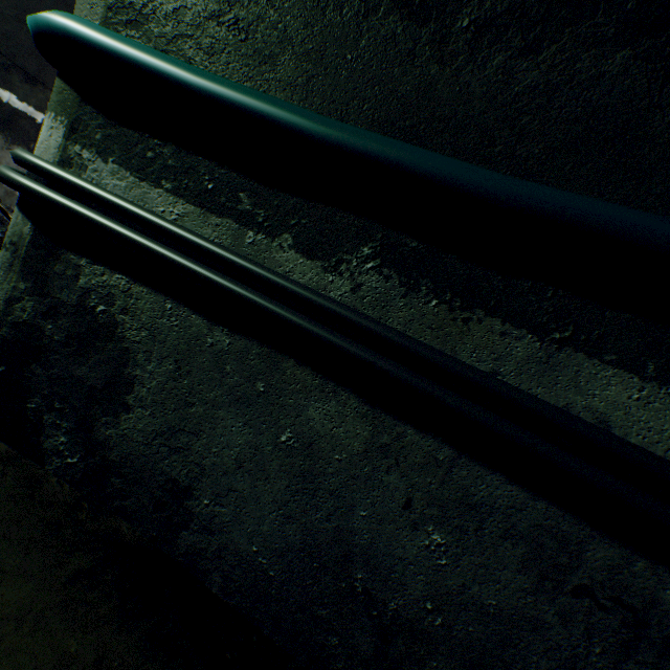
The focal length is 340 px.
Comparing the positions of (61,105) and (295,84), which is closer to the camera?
(295,84)

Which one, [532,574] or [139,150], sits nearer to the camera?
[532,574]

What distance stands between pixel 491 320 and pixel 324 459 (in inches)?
28.0

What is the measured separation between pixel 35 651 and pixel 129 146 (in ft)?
5.34

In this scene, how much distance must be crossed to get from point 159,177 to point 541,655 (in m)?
1.96

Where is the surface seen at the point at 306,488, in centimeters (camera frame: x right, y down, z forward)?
(-10, 54, 117)

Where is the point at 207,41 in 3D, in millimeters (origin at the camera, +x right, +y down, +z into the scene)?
(-462, -1067, 1217)

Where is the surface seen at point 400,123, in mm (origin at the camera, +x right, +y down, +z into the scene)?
(211, -685, 1082)

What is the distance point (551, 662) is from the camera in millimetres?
892

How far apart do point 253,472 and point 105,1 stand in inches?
73.5

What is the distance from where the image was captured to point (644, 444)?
33.6 inches

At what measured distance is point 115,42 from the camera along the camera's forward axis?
1156 millimetres

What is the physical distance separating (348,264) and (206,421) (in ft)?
2.61

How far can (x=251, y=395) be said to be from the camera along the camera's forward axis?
1237 millimetres

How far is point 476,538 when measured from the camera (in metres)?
0.99

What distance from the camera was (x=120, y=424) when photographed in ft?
4.47

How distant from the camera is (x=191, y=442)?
1.30 metres

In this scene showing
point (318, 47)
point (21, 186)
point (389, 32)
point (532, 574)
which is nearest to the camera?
point (532, 574)

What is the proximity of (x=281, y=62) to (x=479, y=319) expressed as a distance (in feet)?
3.67

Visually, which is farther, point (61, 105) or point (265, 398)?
point (61, 105)

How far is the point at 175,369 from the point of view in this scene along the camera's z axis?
1.32 meters

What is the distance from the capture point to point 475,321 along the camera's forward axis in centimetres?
103

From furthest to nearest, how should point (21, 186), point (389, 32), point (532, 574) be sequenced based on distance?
point (21, 186) → point (389, 32) → point (532, 574)
